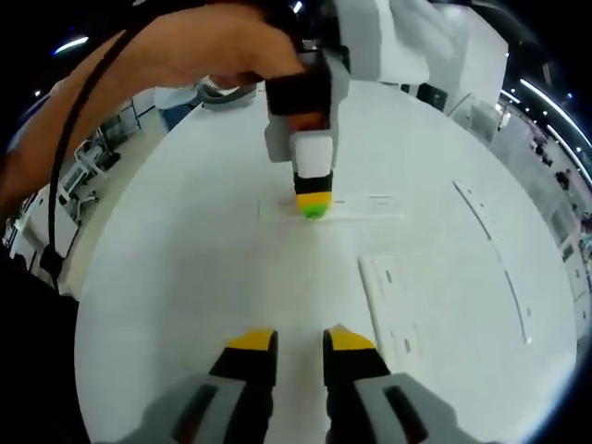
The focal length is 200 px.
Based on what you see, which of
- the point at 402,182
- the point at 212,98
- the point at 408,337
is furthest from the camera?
the point at 212,98

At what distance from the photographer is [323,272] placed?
154 mm

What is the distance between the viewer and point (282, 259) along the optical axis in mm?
161

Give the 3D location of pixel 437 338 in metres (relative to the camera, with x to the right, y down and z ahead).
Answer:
(0.116, 0.086, 0.115)

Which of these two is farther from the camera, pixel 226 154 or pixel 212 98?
pixel 212 98

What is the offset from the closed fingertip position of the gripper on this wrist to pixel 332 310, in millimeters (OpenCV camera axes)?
(14, 0, 8)

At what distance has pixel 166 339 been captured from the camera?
0.368 feet

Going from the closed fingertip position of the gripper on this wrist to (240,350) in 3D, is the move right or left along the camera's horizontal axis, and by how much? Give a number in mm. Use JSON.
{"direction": "left", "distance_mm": 39}

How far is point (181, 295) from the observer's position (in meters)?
0.136

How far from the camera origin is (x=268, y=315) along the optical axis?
5.20 inches

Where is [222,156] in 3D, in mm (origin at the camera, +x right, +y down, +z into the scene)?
(-113, -117, 260)

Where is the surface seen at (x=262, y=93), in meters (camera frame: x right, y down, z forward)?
(-0.121, -0.477, 0.525)

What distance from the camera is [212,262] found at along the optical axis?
15.7cm

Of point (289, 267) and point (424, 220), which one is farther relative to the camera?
point (424, 220)

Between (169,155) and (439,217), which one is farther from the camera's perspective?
(169,155)

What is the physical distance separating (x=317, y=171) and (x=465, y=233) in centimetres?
22.6

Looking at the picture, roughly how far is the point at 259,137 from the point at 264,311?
0.277 meters

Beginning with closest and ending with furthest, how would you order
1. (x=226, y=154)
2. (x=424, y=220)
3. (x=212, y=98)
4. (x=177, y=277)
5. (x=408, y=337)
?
(x=408, y=337) < (x=177, y=277) < (x=424, y=220) < (x=226, y=154) < (x=212, y=98)

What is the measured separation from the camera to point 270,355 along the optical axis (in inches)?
3.13

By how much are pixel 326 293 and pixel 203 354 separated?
0.104 meters

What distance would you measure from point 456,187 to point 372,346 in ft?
1.027

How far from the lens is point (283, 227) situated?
0.594 ft

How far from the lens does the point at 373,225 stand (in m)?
0.185

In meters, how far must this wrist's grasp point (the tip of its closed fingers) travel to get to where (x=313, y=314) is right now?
0.006

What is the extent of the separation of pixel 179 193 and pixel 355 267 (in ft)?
0.724

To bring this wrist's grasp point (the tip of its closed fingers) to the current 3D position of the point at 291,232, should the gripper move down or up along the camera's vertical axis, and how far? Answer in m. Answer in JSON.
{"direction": "up", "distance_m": 0.057}
